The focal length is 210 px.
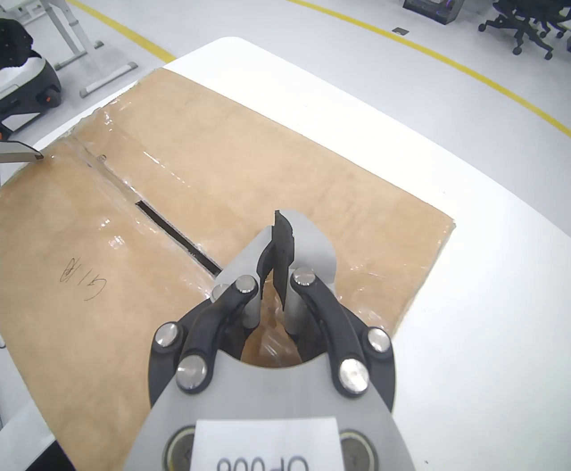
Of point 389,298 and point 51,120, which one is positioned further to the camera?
point 51,120

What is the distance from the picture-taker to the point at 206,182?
0.508 feet

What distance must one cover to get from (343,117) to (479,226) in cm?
29.3

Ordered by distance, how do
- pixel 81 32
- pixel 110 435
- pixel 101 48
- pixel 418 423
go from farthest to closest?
pixel 101 48 → pixel 81 32 → pixel 418 423 → pixel 110 435

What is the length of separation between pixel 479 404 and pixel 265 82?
63.1 centimetres

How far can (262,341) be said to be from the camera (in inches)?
4.71

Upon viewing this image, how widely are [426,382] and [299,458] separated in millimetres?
279

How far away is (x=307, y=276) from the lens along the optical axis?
8.4 cm

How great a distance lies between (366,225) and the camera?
13.2 centimetres

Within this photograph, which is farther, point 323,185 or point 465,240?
point 465,240

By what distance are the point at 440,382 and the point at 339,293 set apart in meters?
0.237

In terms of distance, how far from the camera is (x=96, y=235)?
5.46 inches

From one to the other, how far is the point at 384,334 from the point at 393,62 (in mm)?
2078

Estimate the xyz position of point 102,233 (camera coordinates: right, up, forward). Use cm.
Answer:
(-11.2, -0.3, 13.9)

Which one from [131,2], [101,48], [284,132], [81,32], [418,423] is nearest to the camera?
[284,132]

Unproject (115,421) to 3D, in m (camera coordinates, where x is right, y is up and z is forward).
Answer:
(-0.077, -0.094, 0.098)

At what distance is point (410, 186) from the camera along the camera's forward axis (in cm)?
33.2

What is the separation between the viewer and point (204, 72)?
1.604ft

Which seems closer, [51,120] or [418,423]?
[418,423]

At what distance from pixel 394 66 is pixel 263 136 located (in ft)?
6.314

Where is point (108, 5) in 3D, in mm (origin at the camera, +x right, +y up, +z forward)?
(-1960, 2702, 2276)

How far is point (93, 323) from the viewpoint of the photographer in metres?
0.116

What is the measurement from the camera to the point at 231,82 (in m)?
0.467
